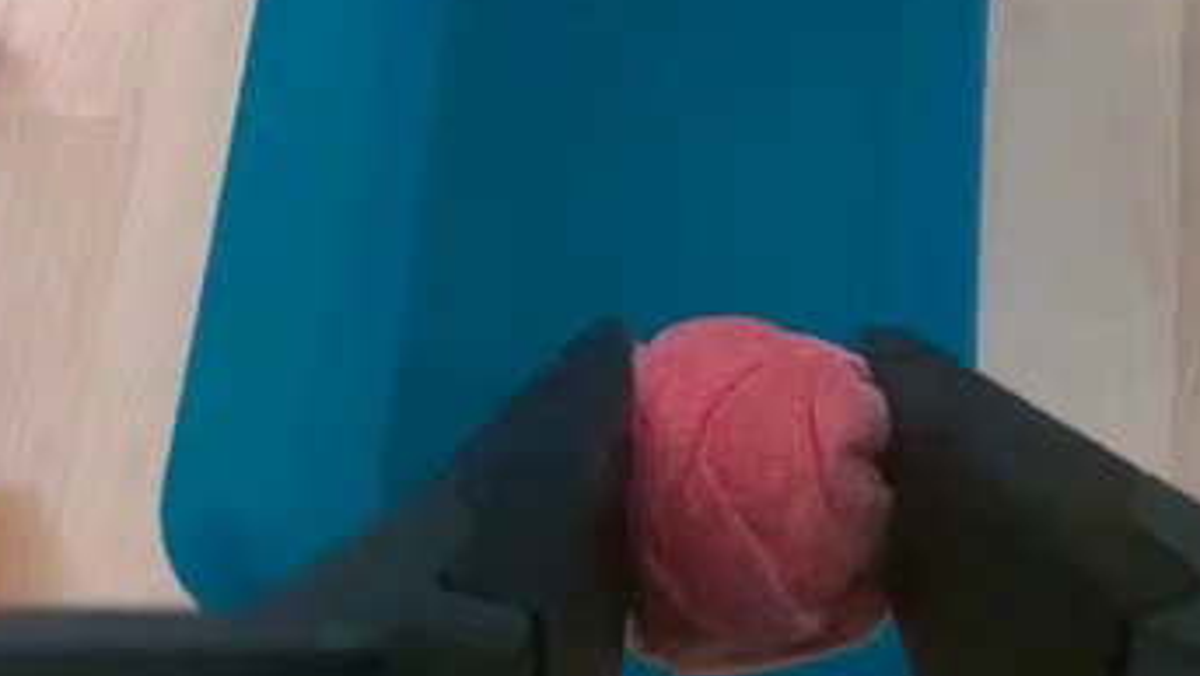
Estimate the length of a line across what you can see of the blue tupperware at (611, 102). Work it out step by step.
Physical size ~ 14.8 cm
Edges: (244, 89), (982, 117)
Size in the image = sqrt((982 - 244)**2 + (117 - 89)**2) = 739 px
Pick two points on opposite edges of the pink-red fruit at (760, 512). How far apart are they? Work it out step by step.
Physical size ~ 2.8 cm
Edges: (753, 319), (767, 666)
Size in the image = sqrt((767 - 753)**2 + (666 - 319)**2) = 347 px
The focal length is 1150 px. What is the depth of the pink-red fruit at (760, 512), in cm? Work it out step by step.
Distance = focal length * physical size / size in the image = 1150 * 2.8 / 347 = 9.3 cm
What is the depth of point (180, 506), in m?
0.181
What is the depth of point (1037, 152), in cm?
24.4
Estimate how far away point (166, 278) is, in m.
0.270
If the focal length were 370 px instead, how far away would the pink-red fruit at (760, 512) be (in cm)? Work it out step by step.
Distance = focal length * physical size / size in the image = 370 * 2.8 / 347 = 3.0 cm
